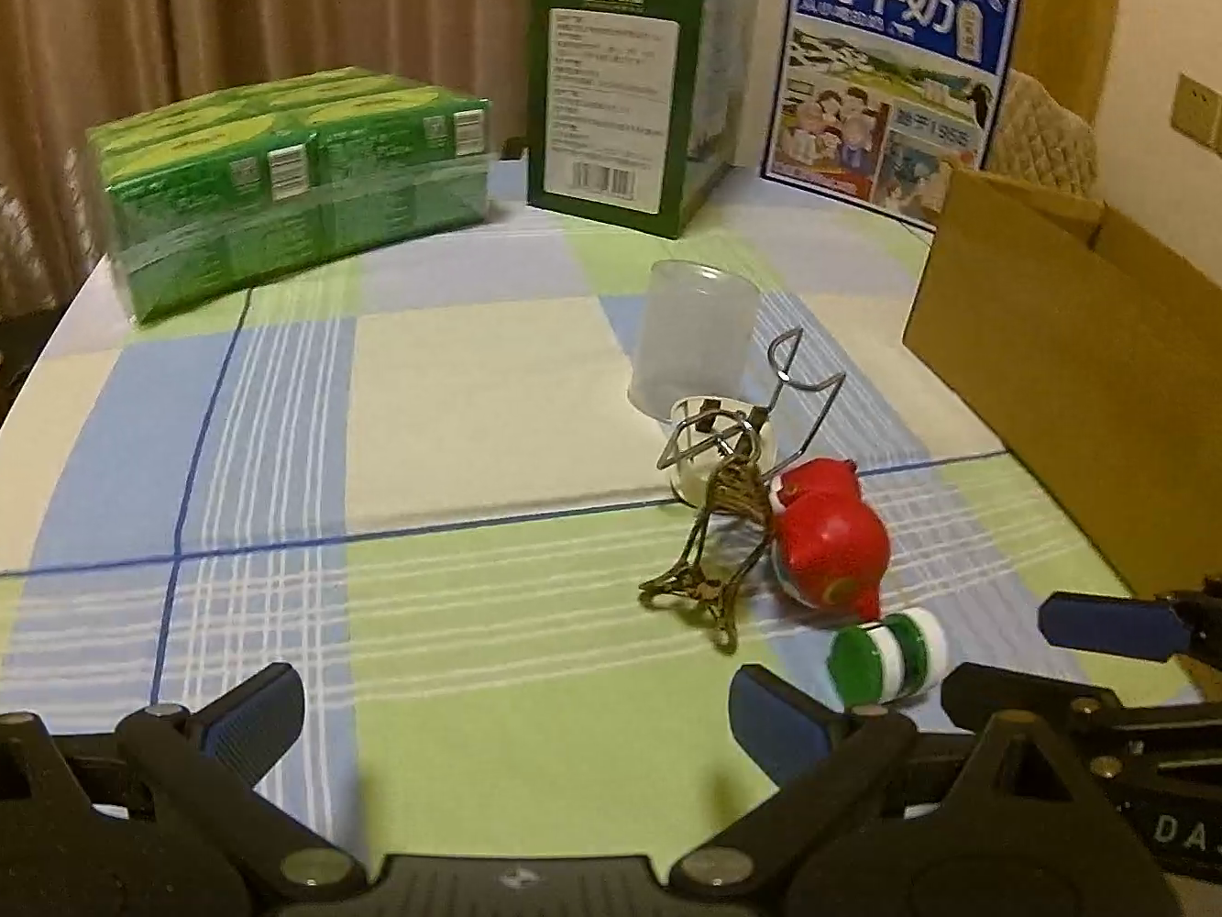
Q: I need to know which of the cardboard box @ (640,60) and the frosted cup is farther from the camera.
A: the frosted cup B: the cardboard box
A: B: the cardboard box
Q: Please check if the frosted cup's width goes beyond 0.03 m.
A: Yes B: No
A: A: Yes
